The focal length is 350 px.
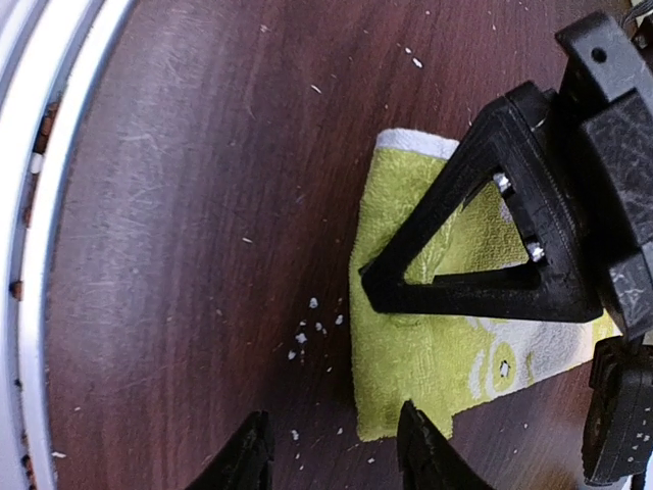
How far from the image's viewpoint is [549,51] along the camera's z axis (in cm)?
16.8

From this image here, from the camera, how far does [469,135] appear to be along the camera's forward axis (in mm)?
86

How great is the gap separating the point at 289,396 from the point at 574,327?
0.534 ft

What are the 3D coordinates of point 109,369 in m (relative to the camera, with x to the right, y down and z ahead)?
(-0.087, 0.050, 0.111)

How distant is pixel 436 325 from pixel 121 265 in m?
0.124

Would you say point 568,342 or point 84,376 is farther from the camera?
point 568,342

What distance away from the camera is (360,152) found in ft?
0.444

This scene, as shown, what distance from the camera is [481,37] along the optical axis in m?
0.150

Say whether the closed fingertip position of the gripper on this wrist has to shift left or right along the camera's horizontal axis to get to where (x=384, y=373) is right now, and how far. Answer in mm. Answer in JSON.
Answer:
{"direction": "right", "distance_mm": 17}

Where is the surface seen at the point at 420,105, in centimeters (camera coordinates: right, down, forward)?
(4.0, -6.1, 14.2)

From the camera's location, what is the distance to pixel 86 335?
107 millimetres

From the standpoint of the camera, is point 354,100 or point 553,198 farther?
point 354,100

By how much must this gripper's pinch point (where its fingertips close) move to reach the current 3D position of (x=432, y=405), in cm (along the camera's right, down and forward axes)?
(3.6, 0.7, 2.5)

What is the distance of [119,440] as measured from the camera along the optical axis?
0.113 meters

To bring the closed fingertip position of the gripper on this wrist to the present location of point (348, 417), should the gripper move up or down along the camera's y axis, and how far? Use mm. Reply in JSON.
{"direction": "down", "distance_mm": 24}

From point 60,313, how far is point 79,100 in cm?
8.2

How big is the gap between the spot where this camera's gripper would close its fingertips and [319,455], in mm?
67

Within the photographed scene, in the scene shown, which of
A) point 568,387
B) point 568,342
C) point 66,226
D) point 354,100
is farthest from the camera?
point 568,387

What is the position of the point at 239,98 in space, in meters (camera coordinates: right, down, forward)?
(-0.035, -0.054, 0.119)

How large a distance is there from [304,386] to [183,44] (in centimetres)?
14.6

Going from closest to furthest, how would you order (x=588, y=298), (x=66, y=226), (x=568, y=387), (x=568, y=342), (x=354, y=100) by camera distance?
(x=588, y=298) → (x=66, y=226) → (x=354, y=100) → (x=568, y=342) → (x=568, y=387)

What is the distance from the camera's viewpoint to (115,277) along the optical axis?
0.362 ft

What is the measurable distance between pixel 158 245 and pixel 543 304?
126mm

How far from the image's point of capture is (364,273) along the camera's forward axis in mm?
123

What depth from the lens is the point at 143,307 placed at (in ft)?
0.375

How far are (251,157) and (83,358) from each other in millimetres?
104

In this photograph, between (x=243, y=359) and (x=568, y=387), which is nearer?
(x=243, y=359)
